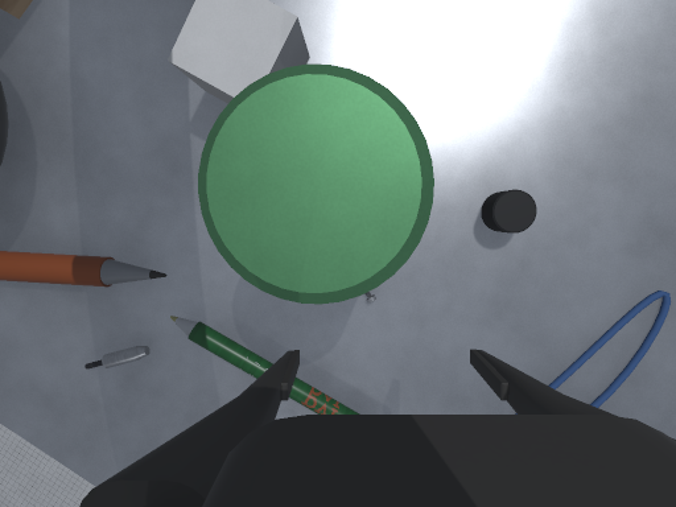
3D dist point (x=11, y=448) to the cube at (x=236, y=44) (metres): 1.332
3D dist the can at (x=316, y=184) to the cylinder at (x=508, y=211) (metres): 0.136
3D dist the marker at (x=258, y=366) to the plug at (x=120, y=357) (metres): 0.085
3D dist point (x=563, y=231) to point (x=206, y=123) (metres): 0.214
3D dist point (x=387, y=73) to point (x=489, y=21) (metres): 0.061
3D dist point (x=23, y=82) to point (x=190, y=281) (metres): 0.153
